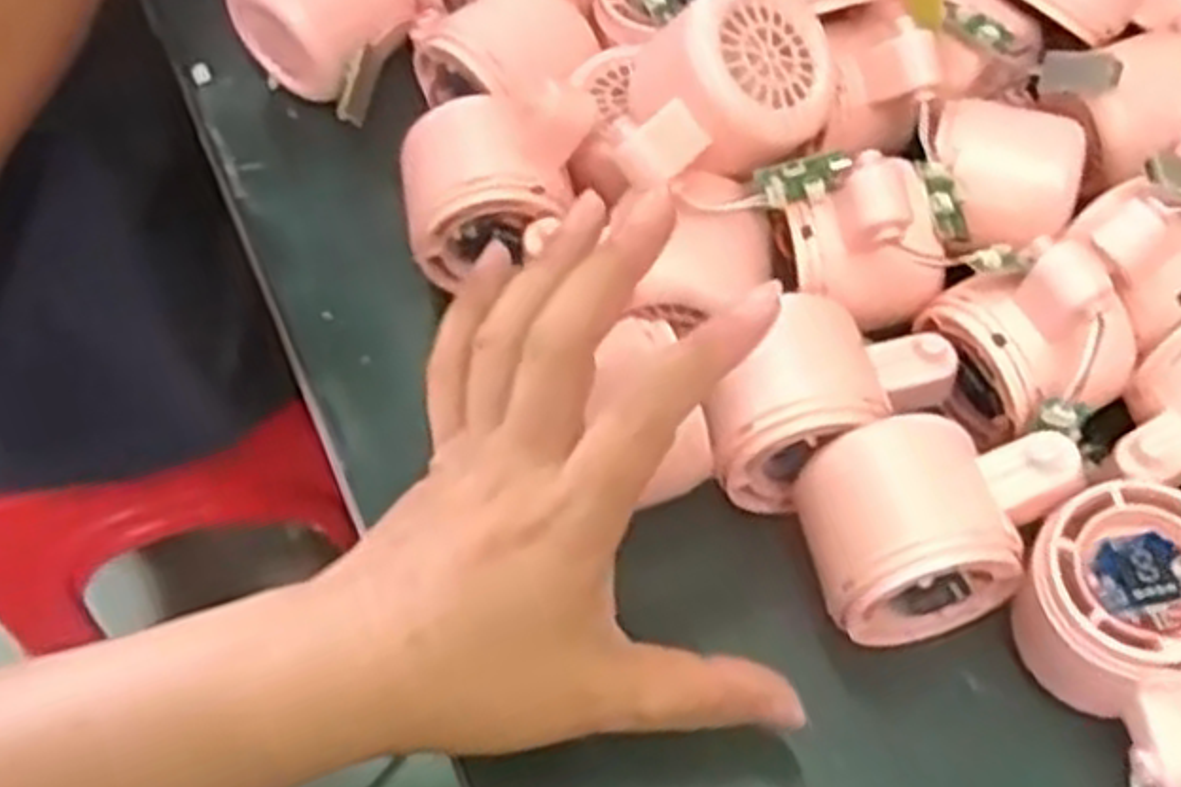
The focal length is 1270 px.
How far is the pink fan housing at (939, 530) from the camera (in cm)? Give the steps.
Endpoints: (795, 483), (1085, 483)
Physical size ~ 8.8 cm
Size in the image = 1085 - 795 = 290 px
Distance from the camera = focal length * physical size / size in the image = 1270 * 8.8 / 290 = 38.5 cm
